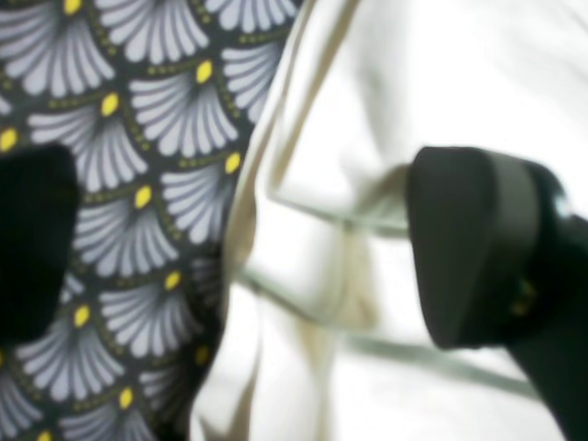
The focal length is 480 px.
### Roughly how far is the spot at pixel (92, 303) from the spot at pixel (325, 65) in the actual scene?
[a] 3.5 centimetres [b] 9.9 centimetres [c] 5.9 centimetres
b

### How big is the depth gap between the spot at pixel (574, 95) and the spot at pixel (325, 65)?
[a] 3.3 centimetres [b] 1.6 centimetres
a

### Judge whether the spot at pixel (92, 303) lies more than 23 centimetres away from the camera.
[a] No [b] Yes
a

